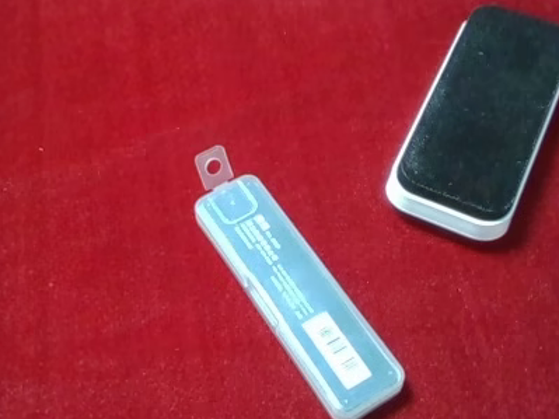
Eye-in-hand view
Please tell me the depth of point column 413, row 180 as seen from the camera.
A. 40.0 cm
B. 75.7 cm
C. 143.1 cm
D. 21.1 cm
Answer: A
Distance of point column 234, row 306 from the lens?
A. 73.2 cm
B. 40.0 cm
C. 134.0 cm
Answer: B
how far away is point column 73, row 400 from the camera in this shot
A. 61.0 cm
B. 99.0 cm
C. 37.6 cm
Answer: C
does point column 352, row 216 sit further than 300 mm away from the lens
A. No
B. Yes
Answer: B
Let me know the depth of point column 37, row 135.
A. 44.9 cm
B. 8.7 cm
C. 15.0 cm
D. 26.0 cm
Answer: A
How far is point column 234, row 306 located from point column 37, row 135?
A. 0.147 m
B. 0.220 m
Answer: A
